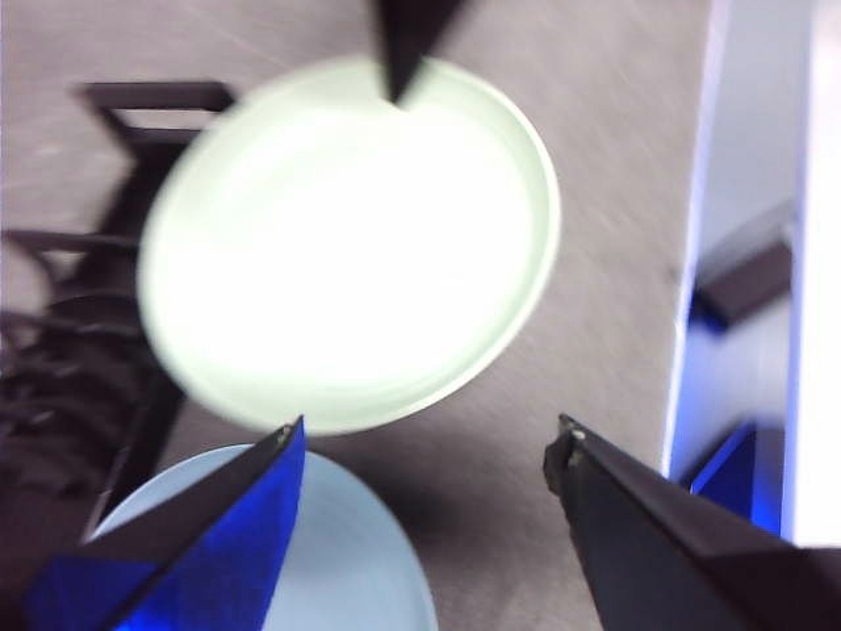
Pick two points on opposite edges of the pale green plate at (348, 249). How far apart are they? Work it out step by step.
Actual span: about 19.3 cm
Edges: (152, 342), (543, 147)
Span in pixels = sqrt((543 - 152)^2 + (342 - 147)^2) = 437 px
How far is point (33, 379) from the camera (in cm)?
31.3
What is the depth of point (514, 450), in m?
0.30
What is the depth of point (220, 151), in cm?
29.8
